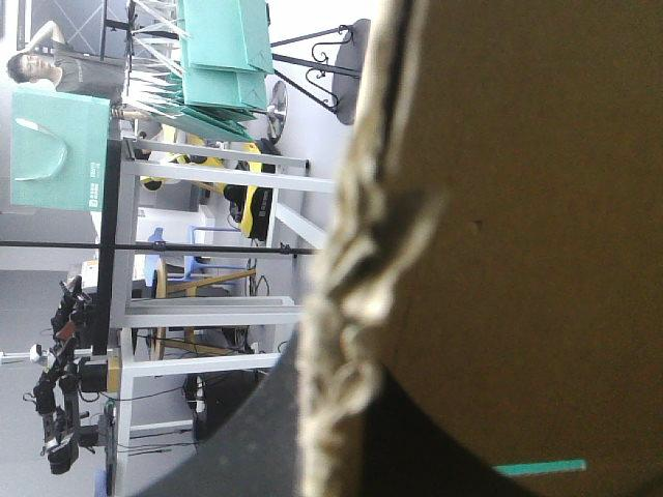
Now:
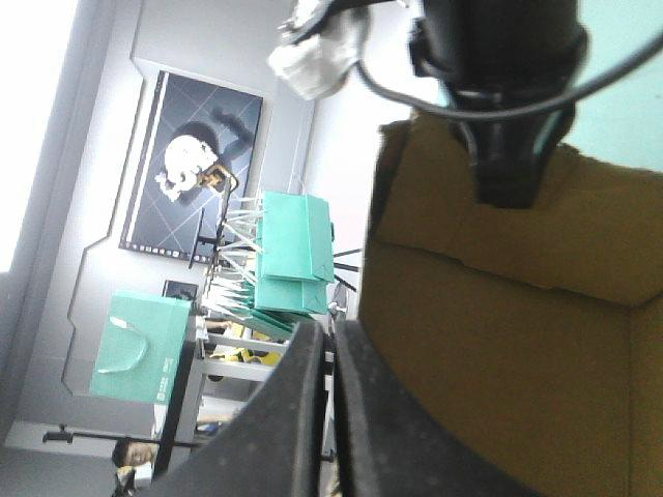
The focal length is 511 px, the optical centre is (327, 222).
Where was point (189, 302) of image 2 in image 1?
[107, 100]
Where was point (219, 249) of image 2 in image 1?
[133, 33]
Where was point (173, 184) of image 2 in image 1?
out of view
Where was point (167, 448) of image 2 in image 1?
[109, 250]
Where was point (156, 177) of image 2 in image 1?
out of view
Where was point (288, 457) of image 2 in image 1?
on the gripper
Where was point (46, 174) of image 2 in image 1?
out of view
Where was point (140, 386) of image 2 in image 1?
[68, 193]
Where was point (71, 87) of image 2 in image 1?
out of view
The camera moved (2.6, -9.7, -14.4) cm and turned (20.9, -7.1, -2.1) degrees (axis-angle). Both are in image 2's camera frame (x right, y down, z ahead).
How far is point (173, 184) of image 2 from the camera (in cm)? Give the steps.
Same point in image 1: out of view, so can't triangulate
Depth ≈ 517.6 cm
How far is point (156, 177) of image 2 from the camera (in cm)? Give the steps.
Same point in image 1: out of view, so can't triangulate
Depth ≈ 514.7 cm
